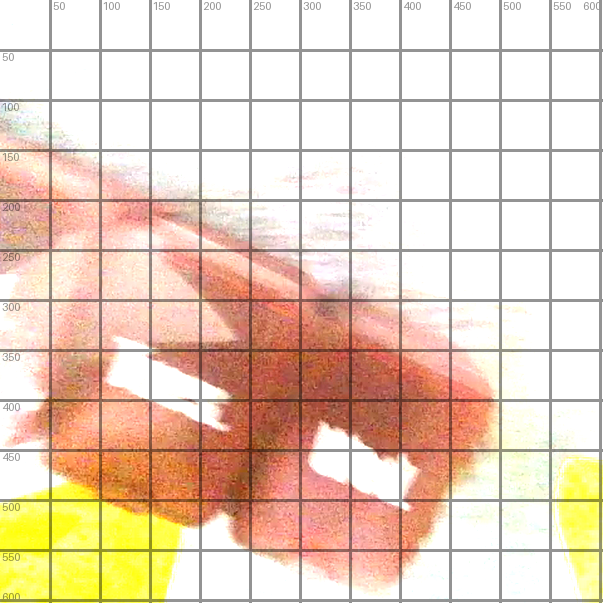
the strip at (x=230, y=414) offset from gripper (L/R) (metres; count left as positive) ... 0.020
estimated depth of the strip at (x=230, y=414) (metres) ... 0.066
